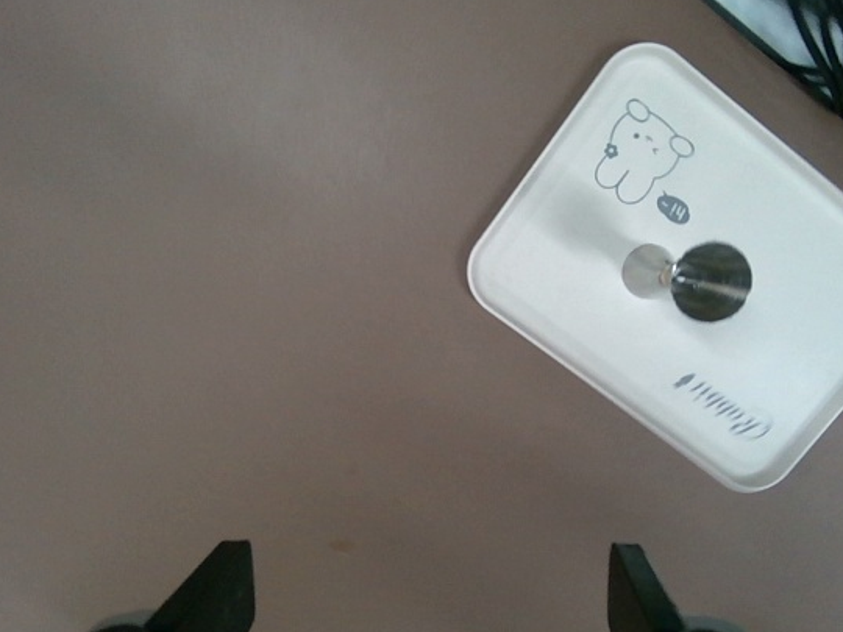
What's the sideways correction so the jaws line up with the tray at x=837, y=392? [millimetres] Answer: right by 304 mm
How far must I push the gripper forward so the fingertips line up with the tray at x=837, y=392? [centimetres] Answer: ~31.6 cm
